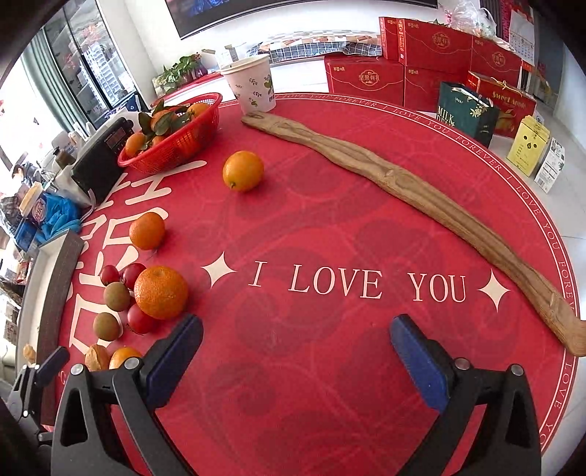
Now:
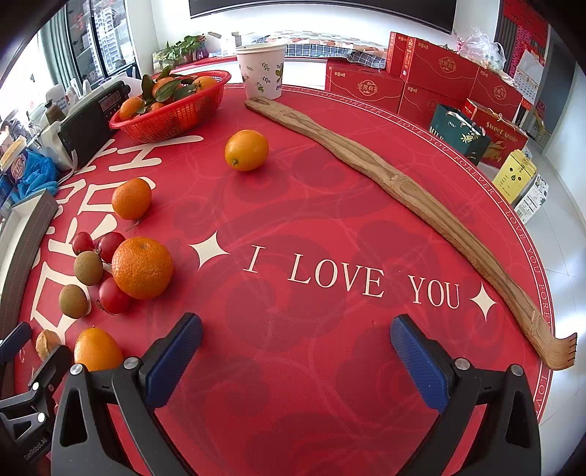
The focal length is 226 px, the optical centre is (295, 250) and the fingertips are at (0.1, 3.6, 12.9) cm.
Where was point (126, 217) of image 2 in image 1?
[144, 248]
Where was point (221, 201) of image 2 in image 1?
[226, 222]
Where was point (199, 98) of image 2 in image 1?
[195, 125]
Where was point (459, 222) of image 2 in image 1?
[461, 209]
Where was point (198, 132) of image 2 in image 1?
[202, 157]
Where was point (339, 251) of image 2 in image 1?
[336, 257]
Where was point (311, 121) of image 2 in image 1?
[304, 128]
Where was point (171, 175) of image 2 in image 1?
[180, 203]
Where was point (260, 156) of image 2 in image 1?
[256, 174]
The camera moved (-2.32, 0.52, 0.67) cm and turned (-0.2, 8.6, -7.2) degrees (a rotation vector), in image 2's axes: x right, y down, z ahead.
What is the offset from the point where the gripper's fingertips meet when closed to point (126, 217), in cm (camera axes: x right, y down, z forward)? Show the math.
In image 1: (144, 248)
Lens distortion: too large to triangulate
Depth by eye ≈ 13.9 cm
Right of the camera ≈ -13.2 cm
Down from the camera ≈ -2.6 cm
From the fingertips = (right, down, depth) - fingertips = (-13.2, -2.6, 13.9) - (0.1, 3.6, 12.9) = (-13.3, -6.2, 1.0) cm
Between the fingers? no
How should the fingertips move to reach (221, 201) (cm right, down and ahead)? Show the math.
In image 1: (226, 222)
Lens distortion: small
With the camera's turn undone = (226, 222) rotated by (0.2, -8.6, 7.2) degrees = (191, 208)
Disparity in x = 191 - 221 = -30 px
Pixels from centre = 191 - 295 = -104 px
Depth = (focal length × move right - pixels from centre × move ahead) / disparity = (226 × (-2.32) - (-104) × 0.67) / (-30) = (-524.32 - (-69.68)) / (-30) = -454.64 / (-30) = 15.2 cm
Right of the camera ≈ -5.2 cm
Down from the camera ≈ -3.5 cm
From the fingertips = (right, down, depth) - fingertips = (-5.2, -3.5, 15.2) - (0.1, 3.6, 12.9) = (-5.3, -7.1, 2.3) cm
Between the fingers? no
